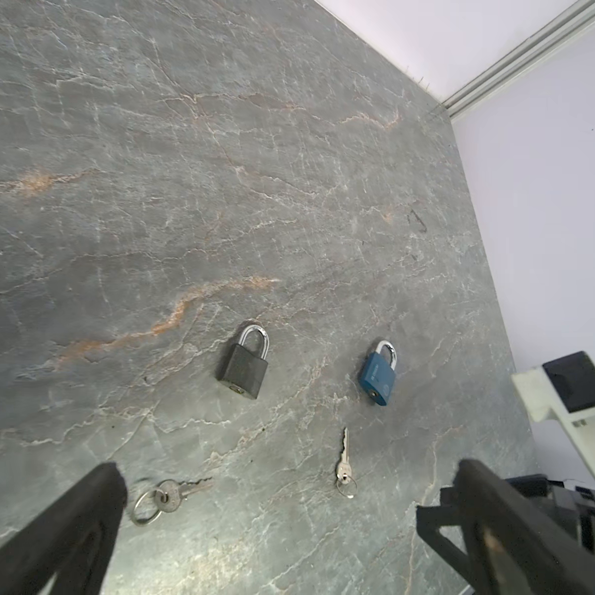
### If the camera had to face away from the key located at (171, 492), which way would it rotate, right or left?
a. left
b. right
b

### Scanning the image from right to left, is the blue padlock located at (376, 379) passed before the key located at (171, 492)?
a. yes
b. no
a

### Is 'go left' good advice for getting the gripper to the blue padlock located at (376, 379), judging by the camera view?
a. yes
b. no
b

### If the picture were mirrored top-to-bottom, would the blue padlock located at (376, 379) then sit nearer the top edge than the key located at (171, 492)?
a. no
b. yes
a

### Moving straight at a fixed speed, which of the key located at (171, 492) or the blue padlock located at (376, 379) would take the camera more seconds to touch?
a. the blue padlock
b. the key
a

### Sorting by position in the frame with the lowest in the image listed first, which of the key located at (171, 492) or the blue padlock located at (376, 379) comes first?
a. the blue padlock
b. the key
b

